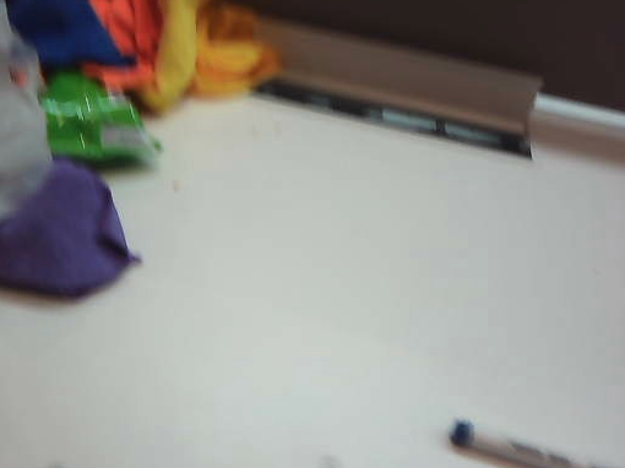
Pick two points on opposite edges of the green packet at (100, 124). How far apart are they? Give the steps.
True span ≈ 7.3 cm
Edge pixels: (100, 86), (100, 159)
Span in pixels = 159 − 86 = 73 px
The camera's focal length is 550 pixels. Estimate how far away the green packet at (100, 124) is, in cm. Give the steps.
Distance from the camera = focal length × true span ÷ span in pixels = 550 × 7.3 ÷ 73 = 55.0 cm
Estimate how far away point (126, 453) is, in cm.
34.3
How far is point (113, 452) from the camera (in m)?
0.34
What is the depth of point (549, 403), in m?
0.40
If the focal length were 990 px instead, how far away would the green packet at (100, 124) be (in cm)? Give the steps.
Distance from the camera = focal length × true span ÷ span in pixels = 990 × 7.3 ÷ 73 = 99.0 cm
